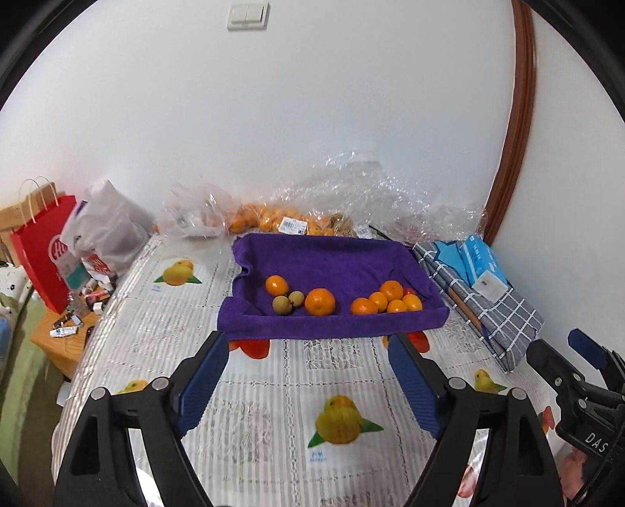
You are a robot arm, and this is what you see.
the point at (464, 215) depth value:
62 cm.
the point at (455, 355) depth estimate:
32 cm.
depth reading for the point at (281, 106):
45 cm.
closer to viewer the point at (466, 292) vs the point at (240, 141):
The point at (466, 292).
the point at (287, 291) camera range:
37 cm.
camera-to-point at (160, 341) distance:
27 cm.
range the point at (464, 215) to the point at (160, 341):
82 cm.
